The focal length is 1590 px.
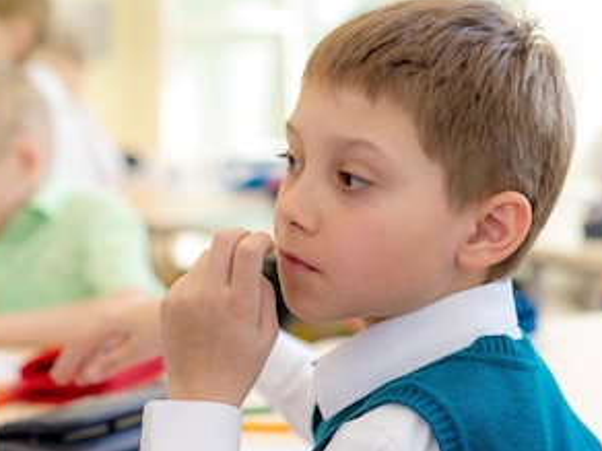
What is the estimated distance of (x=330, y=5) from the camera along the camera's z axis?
673cm

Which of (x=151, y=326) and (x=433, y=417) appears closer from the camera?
(x=433, y=417)

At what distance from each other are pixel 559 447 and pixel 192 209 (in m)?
3.02

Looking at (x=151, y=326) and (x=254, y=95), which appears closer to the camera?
(x=151, y=326)

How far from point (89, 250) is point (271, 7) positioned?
13.7 feet

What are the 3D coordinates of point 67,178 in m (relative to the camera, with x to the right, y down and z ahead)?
(-0.59, -0.12, 3.98)

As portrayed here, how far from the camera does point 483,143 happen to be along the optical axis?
127 cm

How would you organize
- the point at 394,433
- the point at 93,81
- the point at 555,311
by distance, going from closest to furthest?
the point at 394,433, the point at 555,311, the point at 93,81

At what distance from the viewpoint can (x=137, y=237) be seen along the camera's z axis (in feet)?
8.52

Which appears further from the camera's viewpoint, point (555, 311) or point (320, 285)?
point (555, 311)

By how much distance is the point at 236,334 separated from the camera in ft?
4.21

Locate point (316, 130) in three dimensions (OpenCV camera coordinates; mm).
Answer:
(12, -76, 1279)

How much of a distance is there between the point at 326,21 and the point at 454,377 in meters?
5.56

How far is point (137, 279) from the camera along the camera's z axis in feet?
8.19

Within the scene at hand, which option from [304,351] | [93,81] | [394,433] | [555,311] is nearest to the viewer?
[394,433]

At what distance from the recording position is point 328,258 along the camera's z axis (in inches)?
49.8

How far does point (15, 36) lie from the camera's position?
3.82 metres

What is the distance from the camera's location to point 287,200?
1.28m

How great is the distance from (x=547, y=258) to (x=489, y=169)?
2371 mm

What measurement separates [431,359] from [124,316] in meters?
0.60

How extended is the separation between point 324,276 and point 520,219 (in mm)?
165

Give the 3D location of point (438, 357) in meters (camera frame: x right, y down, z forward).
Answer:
(0.11, 0.11, 1.30)

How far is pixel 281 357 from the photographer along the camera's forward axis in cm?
176
